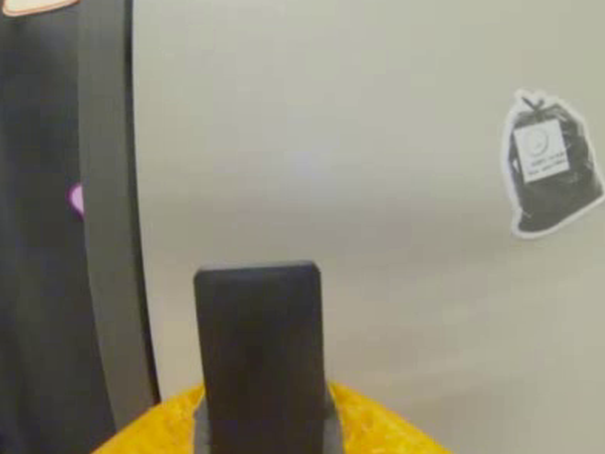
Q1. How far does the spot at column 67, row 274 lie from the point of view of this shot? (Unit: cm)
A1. 62.6

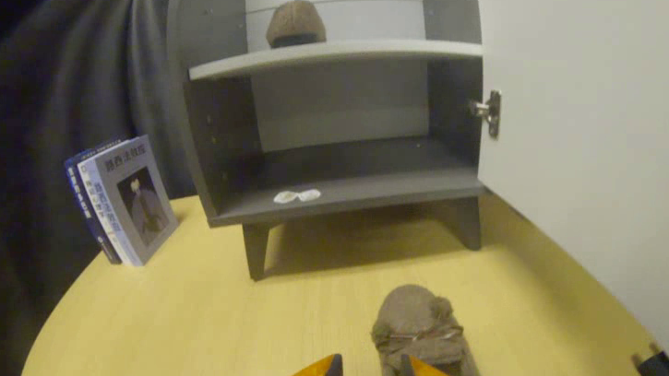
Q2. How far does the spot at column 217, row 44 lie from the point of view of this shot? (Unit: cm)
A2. 36.2

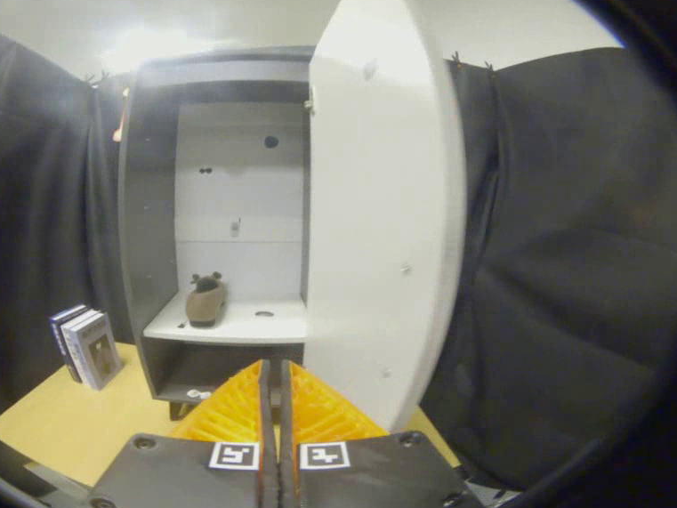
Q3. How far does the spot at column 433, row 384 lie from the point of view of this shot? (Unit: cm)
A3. 119.5

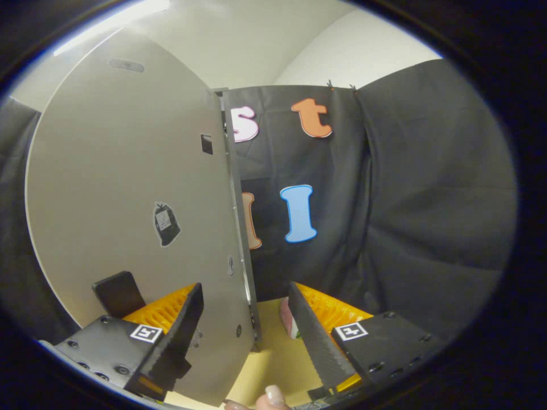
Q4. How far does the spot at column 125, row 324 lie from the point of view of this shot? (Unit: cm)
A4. 5.1

